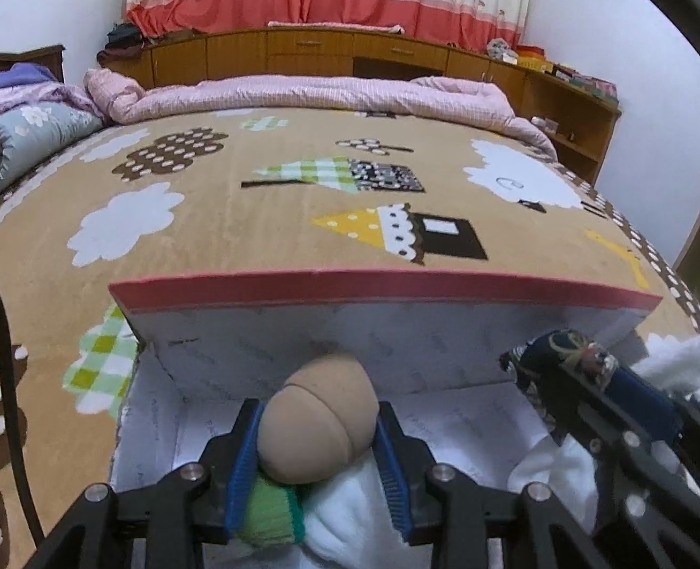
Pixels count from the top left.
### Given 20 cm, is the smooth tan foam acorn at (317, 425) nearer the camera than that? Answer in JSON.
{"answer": true}

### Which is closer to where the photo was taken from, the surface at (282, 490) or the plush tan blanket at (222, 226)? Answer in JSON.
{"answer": "surface at (282, 490)"}

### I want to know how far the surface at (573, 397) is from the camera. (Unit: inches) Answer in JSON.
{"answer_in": 3.7}

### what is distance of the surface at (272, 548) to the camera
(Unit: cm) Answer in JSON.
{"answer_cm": 10.5}

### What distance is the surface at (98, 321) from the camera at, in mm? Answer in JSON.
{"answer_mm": 207}

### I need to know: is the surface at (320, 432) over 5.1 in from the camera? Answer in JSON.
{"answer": false}

